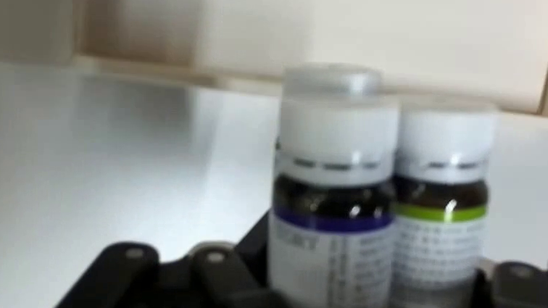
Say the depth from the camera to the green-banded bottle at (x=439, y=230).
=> Maybe 0.123 m.
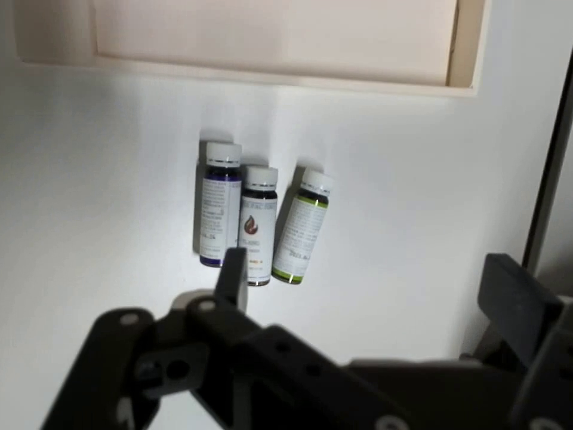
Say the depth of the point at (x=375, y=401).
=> Maybe 0.074 m.
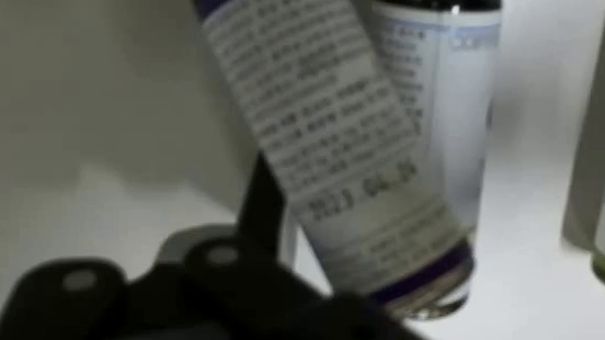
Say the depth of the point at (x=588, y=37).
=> Maybe 0.168 m.
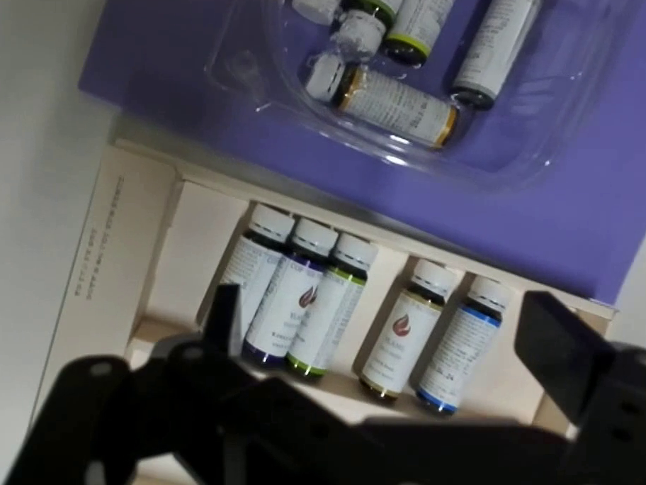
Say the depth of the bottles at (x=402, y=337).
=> Maybe 0.284 m.
